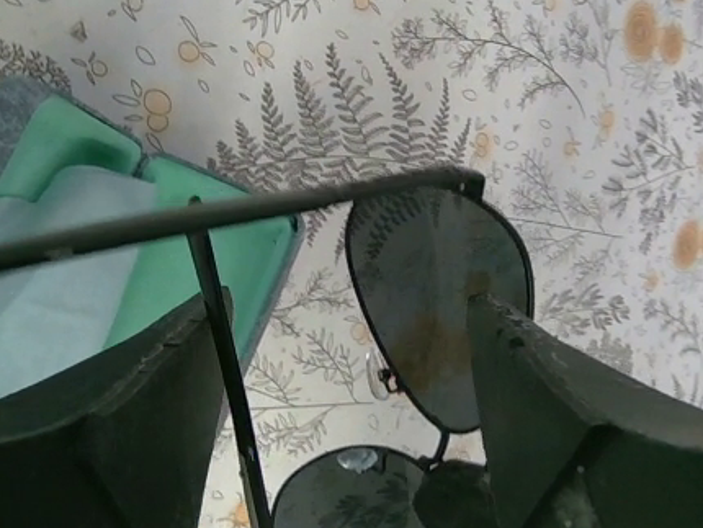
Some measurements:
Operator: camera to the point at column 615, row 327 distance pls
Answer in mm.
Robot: Looks like 467 millimetres.
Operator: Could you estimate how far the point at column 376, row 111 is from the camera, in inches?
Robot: Estimated at 12.1 inches.
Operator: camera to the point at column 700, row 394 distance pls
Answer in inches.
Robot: Roughly 22.5 inches from the viewpoint.
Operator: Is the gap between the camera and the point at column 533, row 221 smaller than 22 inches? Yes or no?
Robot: Yes
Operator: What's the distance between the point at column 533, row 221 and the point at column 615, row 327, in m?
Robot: Roughly 0.134 metres in a straight line.
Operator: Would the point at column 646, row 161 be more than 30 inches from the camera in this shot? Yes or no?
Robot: No
